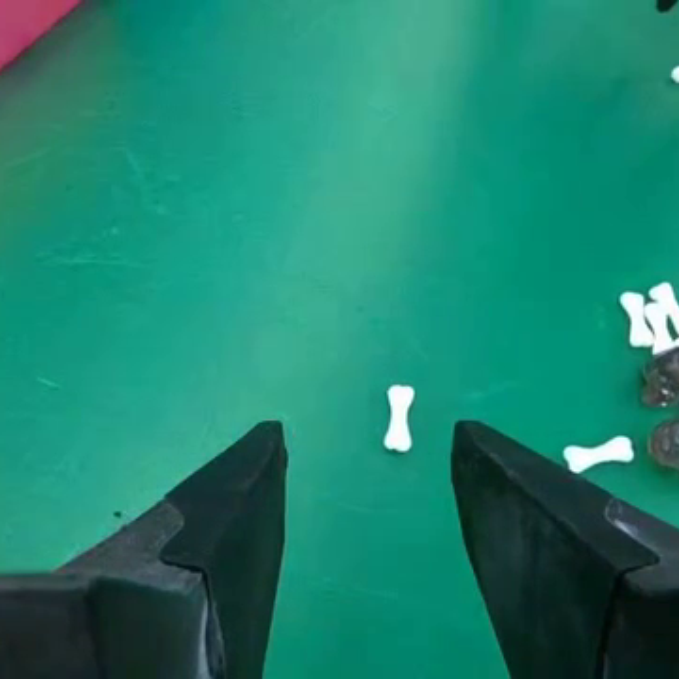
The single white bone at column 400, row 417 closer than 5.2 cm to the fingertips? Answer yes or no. no
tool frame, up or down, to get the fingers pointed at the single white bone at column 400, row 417 down
